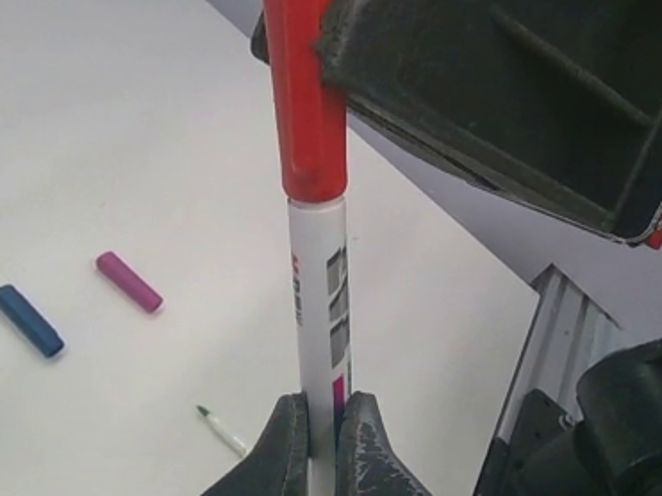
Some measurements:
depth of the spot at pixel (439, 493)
Approximately 42.7 cm.

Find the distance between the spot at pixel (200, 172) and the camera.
Approximately 50.6 cm.

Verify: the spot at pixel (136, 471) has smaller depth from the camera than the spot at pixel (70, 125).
Yes.

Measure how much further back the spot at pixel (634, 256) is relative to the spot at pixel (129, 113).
Approximately 16.3 cm.

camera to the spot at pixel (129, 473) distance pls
Approximately 32.9 cm.

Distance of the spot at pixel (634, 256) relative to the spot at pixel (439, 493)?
Approximately 36.5 cm.

